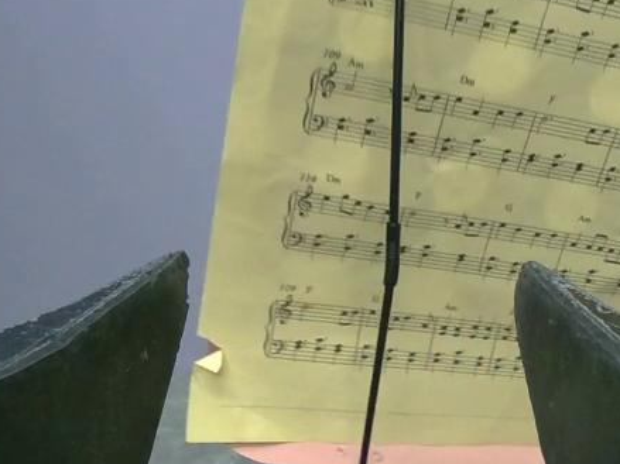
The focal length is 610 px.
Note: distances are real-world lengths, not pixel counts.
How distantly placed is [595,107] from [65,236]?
2.127 feet

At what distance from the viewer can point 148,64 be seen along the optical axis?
2.035 ft

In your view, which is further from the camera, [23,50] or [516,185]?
[23,50]

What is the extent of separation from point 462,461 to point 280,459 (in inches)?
2.77

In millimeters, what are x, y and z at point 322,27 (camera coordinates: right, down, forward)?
(4, -62, 182)

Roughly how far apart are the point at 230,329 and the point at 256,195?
1.97 inches

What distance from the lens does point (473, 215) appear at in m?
0.211

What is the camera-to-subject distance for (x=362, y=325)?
0.734 feet

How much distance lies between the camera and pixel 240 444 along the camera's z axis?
0.736 ft

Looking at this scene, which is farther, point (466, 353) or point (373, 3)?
point (466, 353)

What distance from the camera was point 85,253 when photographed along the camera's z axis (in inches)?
29.04

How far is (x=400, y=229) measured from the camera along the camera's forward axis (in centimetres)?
21.1

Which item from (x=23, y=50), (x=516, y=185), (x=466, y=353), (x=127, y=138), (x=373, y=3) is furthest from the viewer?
(x=127, y=138)

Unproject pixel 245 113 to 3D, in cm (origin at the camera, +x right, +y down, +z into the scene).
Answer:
(-2.0, -3.8, 19.5)

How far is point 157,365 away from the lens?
0.134m

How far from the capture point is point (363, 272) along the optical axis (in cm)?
21.7

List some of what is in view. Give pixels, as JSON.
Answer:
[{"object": "black wire", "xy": [394, 136]}]

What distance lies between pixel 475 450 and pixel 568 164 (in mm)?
119
